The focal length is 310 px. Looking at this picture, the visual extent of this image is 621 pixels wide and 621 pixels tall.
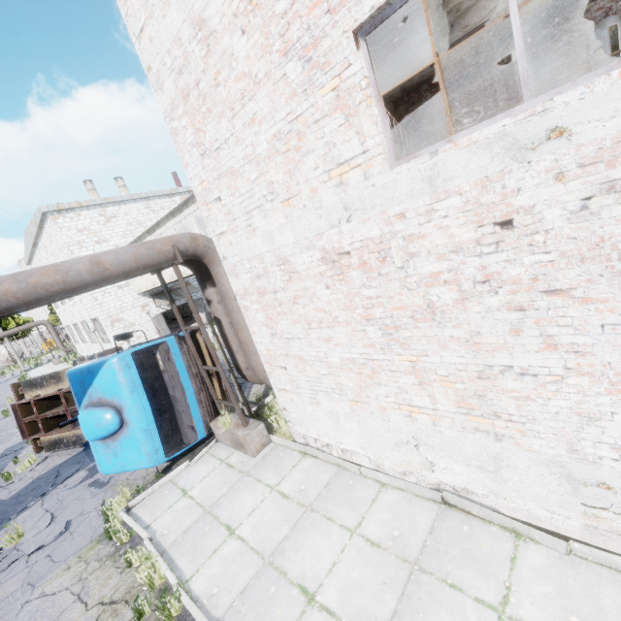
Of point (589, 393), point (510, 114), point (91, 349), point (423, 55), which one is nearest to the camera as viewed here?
point (510, 114)

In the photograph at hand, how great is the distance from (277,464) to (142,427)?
3.31 m

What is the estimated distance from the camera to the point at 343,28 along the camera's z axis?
3.22 m

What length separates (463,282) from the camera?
11.3ft

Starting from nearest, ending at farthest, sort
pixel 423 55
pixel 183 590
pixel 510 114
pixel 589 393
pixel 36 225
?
1. pixel 510 114
2. pixel 589 393
3. pixel 423 55
4. pixel 183 590
5. pixel 36 225

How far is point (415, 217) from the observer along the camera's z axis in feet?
11.5

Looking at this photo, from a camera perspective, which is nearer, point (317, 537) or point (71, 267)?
point (317, 537)

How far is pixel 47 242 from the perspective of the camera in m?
23.0

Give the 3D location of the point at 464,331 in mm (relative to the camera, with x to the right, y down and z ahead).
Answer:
(1809, 245, 3652)

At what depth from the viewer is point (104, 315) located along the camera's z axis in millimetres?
21219

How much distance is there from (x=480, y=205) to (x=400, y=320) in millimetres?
1684

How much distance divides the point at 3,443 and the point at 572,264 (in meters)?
21.7

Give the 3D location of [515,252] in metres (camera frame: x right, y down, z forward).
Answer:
(1.99, -0.56, 3.01)

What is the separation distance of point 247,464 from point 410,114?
12.4 m

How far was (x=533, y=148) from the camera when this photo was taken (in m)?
2.64

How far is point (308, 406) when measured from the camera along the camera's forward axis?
6426 millimetres

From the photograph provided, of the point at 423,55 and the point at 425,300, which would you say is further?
the point at 423,55

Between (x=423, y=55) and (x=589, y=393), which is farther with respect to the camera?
(x=423, y=55)

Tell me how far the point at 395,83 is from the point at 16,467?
59.4ft

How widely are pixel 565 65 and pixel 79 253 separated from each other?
29036mm

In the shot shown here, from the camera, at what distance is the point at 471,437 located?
4.16m

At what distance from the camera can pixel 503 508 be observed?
14.0ft

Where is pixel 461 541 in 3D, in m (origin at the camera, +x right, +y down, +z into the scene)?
(2.02, 3.09, 4.15)
